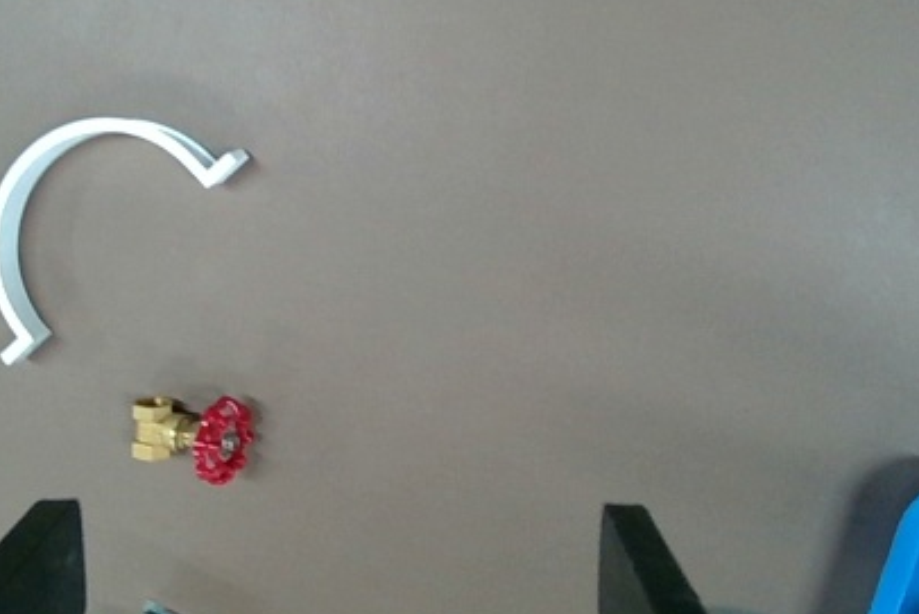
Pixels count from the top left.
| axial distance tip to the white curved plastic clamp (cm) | 35.9 |
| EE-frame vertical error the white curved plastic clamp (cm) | up by 6.0 |
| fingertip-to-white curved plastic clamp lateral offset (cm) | left by 9.9 |
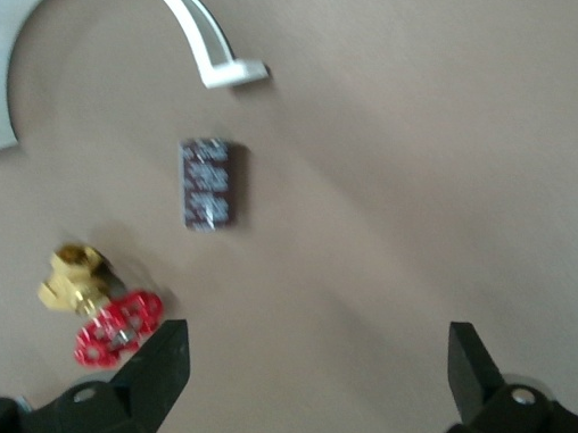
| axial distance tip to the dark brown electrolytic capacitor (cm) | 7.1 |
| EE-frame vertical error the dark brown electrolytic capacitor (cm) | up by 6.7 |
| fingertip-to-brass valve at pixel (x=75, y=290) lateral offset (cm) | left by 15.2 |
